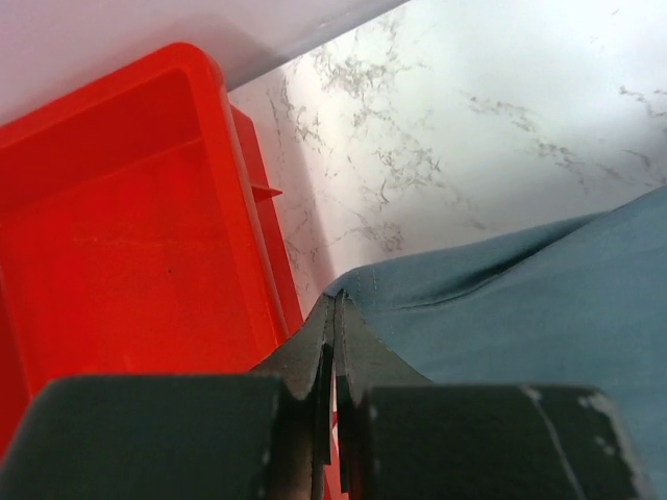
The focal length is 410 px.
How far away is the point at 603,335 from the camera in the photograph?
21.7cm

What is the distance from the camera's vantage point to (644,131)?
0.704ft

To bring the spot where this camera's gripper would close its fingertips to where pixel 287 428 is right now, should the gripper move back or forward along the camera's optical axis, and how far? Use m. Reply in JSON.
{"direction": "back", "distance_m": 0.106}

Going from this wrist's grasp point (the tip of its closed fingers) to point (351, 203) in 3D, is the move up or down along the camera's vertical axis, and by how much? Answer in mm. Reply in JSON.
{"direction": "up", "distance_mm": 49}

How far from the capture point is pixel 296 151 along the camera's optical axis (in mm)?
270

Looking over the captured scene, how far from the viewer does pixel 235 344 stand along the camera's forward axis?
0.283 m

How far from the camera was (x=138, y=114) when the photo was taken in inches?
9.27

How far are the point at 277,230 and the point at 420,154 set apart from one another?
10.2cm

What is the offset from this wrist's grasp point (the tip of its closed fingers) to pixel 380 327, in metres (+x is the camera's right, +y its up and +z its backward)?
(0.025, -0.024, -0.079)

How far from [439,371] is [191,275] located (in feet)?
0.591

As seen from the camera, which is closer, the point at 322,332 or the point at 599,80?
the point at 322,332

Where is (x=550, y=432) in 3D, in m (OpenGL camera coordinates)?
(0.016, -0.014, -0.031)

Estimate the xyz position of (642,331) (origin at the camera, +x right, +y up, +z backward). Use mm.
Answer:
(158, -42, -211)

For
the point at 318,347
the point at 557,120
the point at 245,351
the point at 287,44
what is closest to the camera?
the point at 318,347

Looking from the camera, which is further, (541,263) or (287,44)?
(287,44)

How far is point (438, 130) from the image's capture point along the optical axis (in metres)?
0.244

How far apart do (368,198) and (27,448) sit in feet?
0.774

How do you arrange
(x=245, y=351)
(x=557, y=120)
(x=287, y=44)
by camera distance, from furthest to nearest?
(x=245, y=351)
(x=287, y=44)
(x=557, y=120)

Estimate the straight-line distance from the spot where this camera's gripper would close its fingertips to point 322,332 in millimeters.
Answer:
46

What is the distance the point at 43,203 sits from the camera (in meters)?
0.325

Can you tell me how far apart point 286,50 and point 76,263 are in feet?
0.752

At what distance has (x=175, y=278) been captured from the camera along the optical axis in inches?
11.60

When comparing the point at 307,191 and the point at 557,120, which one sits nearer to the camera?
the point at 557,120

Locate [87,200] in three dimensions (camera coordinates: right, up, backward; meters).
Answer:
(-0.196, 0.039, -0.314)

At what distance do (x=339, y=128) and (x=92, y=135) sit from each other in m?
0.152

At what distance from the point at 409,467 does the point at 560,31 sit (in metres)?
0.265

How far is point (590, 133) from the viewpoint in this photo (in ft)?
0.727
